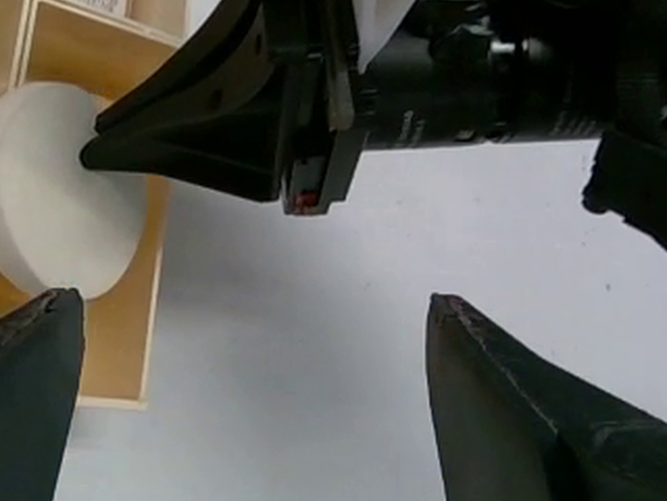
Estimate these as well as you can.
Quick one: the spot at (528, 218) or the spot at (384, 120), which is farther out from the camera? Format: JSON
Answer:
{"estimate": "spot at (528, 218)"}
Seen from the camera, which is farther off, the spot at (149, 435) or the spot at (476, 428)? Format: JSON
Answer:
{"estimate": "spot at (149, 435)"}
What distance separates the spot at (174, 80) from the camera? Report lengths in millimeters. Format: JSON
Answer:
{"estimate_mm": 294}
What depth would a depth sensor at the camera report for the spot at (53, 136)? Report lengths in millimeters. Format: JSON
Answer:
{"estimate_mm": 298}
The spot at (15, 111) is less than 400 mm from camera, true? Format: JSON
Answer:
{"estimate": true}
